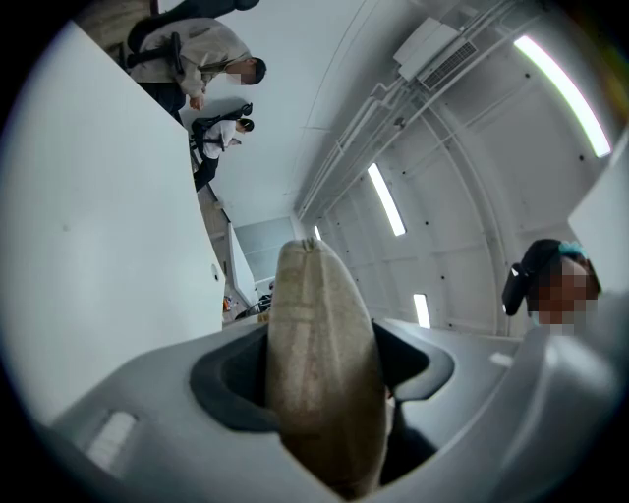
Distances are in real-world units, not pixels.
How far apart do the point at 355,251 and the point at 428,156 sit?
3.094m

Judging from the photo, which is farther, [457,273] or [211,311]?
[457,273]

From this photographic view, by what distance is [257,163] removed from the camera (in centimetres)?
261.5

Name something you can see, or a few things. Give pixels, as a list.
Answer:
- case [319, 335]

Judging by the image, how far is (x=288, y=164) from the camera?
117.91 inches

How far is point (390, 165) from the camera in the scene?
2.507 m

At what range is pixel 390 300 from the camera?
3.431 m

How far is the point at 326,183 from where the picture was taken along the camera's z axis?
3809 mm

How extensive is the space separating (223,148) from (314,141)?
5.883 feet

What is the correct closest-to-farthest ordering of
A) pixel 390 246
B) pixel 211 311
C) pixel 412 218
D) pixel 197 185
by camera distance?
pixel 211 311 → pixel 197 185 → pixel 412 218 → pixel 390 246

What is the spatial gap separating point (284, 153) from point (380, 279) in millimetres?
3605

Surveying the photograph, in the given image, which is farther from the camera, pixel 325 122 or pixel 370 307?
pixel 370 307

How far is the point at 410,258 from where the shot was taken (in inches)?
107.57

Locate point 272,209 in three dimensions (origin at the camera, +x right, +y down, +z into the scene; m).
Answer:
(-1.595, -1.284, 4.619)

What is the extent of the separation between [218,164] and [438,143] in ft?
11.666

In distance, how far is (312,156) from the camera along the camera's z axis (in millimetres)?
2994

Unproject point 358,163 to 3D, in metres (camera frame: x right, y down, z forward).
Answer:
(0.797, -1.867, 2.924)

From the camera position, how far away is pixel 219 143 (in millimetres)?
1389
